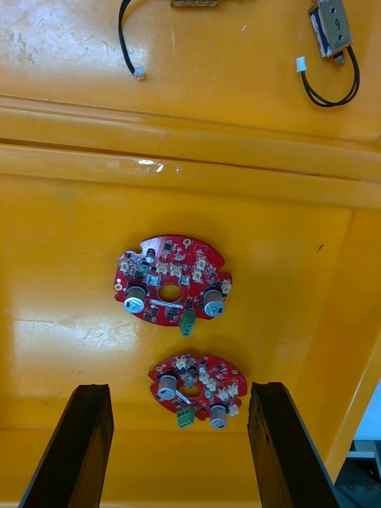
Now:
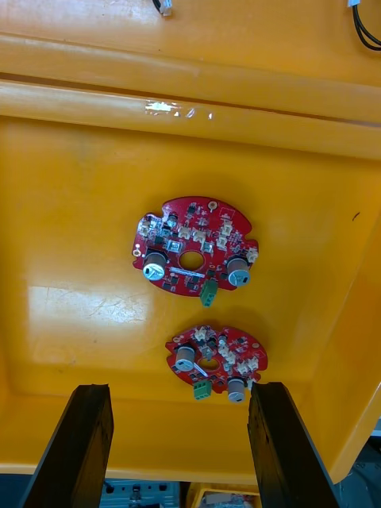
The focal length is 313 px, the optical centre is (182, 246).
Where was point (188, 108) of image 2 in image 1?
[158, 164]
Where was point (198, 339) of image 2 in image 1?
[179, 367]
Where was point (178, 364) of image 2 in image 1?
[160, 393]
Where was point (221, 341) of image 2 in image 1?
[201, 369]
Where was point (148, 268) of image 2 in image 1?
[128, 302]
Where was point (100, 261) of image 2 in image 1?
[83, 295]
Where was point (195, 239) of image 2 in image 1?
[172, 273]
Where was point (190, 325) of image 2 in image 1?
[171, 354]
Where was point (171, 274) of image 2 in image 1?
[152, 306]
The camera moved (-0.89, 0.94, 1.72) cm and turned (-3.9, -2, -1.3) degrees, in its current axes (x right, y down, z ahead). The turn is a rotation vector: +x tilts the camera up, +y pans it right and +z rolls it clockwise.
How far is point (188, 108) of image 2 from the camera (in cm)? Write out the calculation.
In image 1: (158, 164)
Lens distortion: small
Corrected for the turn = (158, 164) rotated by (3.9, 2, 1.3) degrees = (171, 141)
Shift in y = 141 − 108 = 33 px
Pixels from centre = 141 − 246 = -105 px
Depth = (focal length × move down − pixels from centre × move ahead) ÷ shift = (313 × 0.94 − (-105) × 1.72) ÷ 33 = (294.22 − (-180.6)) ÷ 33 = 474.82 ÷ 33 = 14.4 cm
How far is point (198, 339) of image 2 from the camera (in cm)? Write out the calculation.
In image 1: (179, 367)
Lens distortion: small
Corrected for the turn = (179, 367) rotated by (3.9, 2, 1.3) degrees = (187, 343)
Shift in x = 187 − 198 = -11 px
Pixels from centre = 187 − 182 = 5 px
Depth = (focal length × move right − pixels from centre × move ahead) ÷ shift = (313 × (-0.89) − 5 × 1.72) ÷ (-11) = (-278.57 − 8.6) ÷ (-11) = -287.17 ÷ (-11) = 26.1 cm
